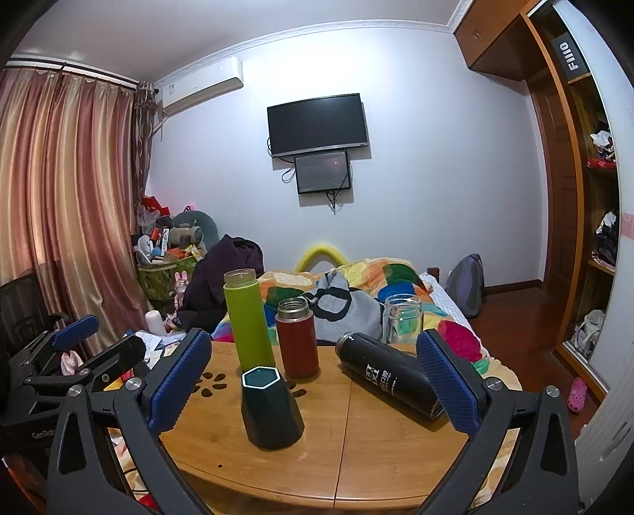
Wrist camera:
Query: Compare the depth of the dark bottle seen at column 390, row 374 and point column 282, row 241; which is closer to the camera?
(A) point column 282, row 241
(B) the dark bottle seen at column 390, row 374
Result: (B) the dark bottle seen at column 390, row 374
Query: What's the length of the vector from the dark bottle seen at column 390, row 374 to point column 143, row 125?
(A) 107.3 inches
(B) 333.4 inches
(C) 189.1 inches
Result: (A) 107.3 inches
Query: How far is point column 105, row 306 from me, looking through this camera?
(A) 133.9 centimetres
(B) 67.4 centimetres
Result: (A) 133.9 centimetres
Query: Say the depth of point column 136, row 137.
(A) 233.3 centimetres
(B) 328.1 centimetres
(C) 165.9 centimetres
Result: (C) 165.9 centimetres
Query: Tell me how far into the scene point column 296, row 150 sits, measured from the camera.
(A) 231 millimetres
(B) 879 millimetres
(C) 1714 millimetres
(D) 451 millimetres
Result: (C) 1714 millimetres
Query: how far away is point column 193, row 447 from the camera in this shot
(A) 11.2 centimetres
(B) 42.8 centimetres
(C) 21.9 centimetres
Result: (C) 21.9 centimetres
